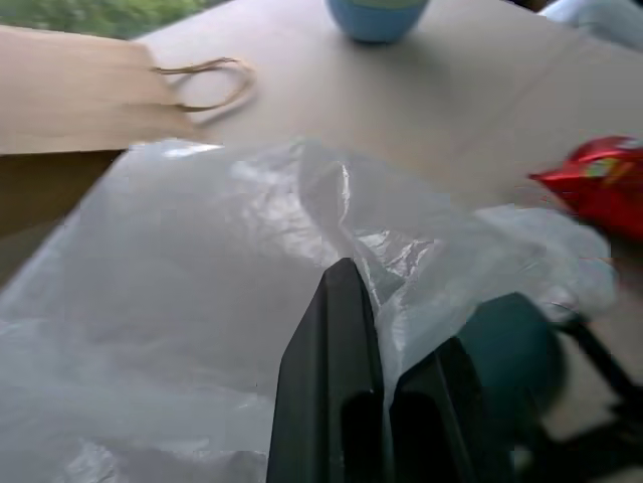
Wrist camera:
The range from the camera to point (236, 107) is 38.5 centimetres.
In camera coordinates, point (383, 60) has a depth of 43.9 centimetres.
Point (79, 58) sits 33.5 centimetres from the camera.
Point (304, 52) is at a depth of 44.2 centimetres.
From where the picture was taken, point (347, 50) is about 44.8 centimetres away.
